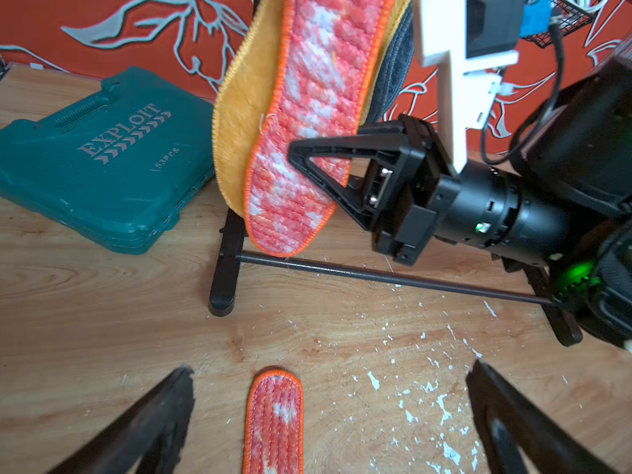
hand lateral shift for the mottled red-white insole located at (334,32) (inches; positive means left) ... -0.3
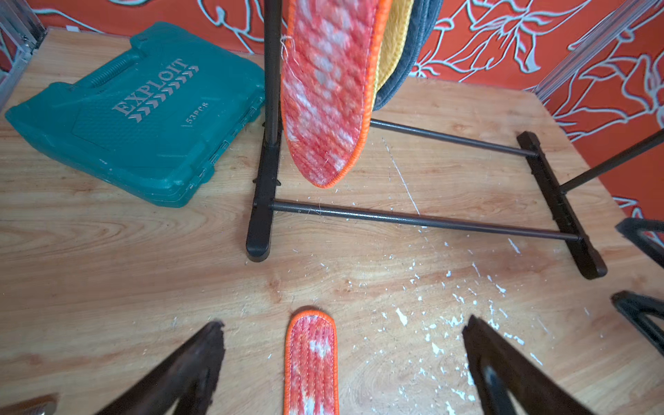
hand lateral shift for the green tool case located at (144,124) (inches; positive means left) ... 8.9
